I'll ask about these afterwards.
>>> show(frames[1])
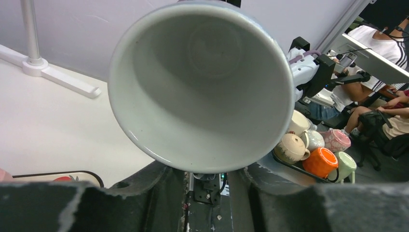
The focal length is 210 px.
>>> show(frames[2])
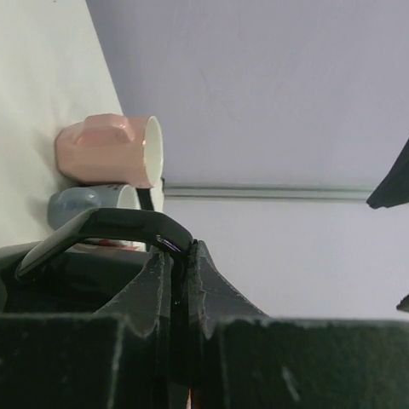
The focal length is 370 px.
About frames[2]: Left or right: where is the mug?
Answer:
Left.
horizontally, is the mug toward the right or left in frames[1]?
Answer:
Right.
